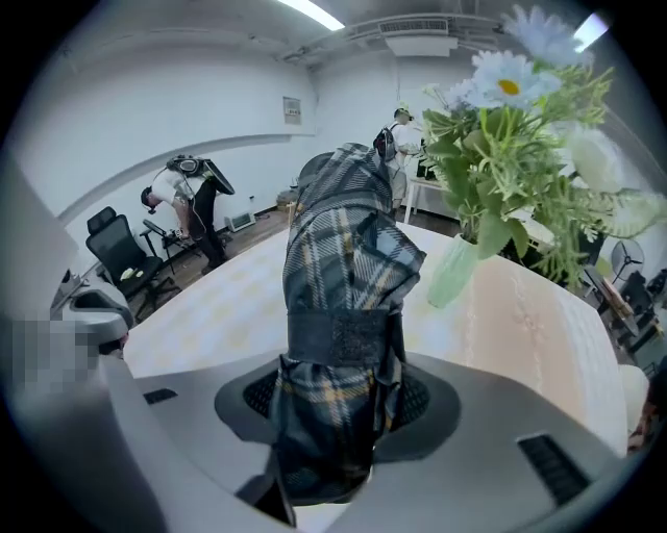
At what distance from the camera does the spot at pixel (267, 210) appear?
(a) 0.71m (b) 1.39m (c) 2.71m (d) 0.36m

(c) 2.71m

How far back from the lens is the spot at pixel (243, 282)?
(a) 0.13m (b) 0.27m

(b) 0.27m

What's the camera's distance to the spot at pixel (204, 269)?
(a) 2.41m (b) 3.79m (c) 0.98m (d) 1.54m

(d) 1.54m

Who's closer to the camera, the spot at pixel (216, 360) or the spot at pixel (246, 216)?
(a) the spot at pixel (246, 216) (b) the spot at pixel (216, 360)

(b) the spot at pixel (216, 360)

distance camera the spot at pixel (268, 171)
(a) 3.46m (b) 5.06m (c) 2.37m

(c) 2.37m

